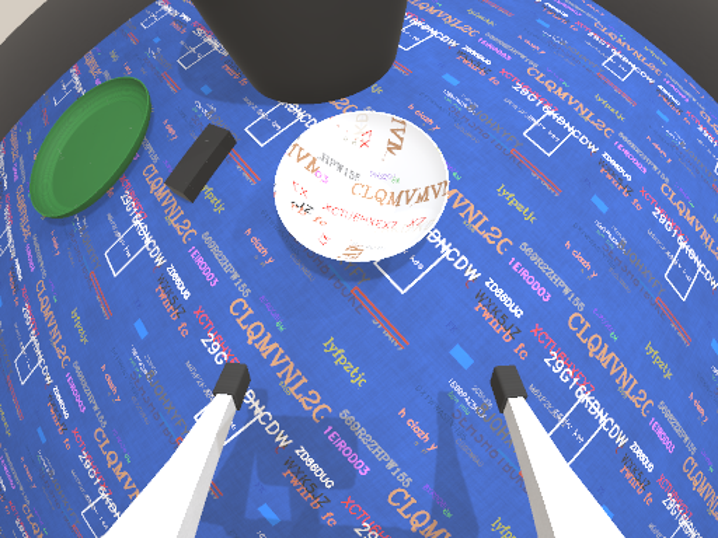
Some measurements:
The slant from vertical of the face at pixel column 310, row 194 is 44°.
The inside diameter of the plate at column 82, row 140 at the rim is 19.5 centimeters.
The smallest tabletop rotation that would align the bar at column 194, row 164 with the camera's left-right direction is 61°.
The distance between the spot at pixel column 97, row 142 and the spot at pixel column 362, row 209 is 34.8 centimeters.
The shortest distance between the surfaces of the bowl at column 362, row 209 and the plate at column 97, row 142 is 18.3 centimeters.
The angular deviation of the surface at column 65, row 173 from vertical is 90°.
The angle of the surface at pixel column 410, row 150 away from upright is 41°.
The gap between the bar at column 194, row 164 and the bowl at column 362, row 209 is 8.5 centimeters.
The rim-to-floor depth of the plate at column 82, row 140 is 2.4 centimeters.
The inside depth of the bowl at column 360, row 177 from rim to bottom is 4.1 centimeters.
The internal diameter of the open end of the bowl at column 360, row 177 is 12.3 centimeters.
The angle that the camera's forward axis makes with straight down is 18°.
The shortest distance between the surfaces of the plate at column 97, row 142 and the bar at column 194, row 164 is 6.6 centimeters.
